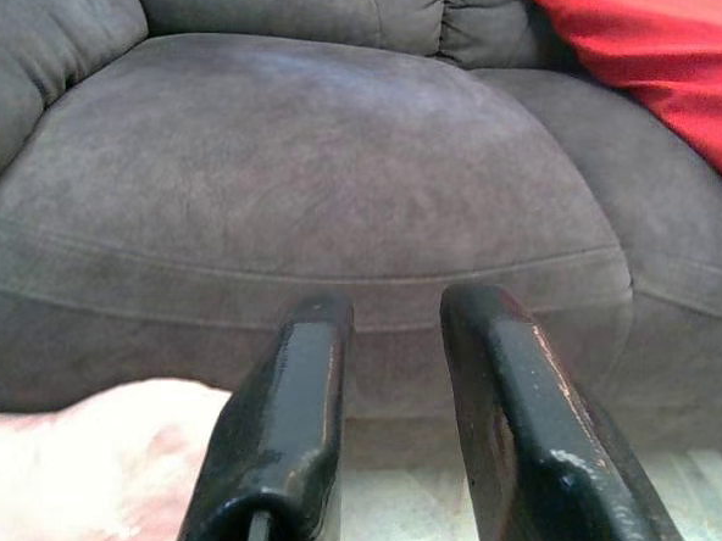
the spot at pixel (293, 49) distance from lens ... 0.579 metres
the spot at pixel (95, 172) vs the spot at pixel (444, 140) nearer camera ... the spot at pixel (95, 172)
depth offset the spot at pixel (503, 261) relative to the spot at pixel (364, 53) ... -0.249 metres
